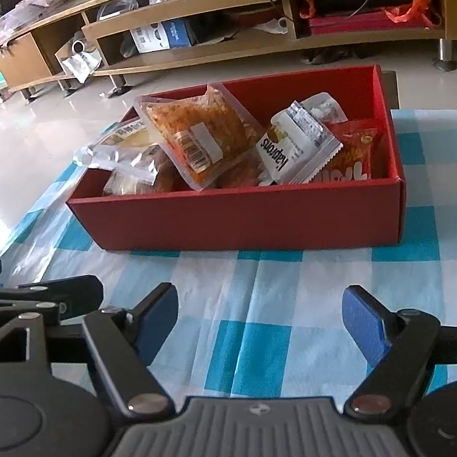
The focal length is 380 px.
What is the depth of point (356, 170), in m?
0.291
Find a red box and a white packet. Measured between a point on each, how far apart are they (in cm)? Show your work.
Red box: pixel (344, 213), depth ≈ 26.4 cm
White packet: pixel (296, 147), depth ≈ 28.8 cm
Difference in the image plane ≈ 6.0 cm
Depth difference = 28.8 - 26.4 = 2.4 cm
Straight-line distance = √(difference in the image plane² + depth difference²) = √(6.0² + 2.4²) = 6.5 cm
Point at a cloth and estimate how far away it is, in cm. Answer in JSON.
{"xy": [259, 326], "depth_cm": 26.5}
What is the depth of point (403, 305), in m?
0.248
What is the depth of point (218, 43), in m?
1.064
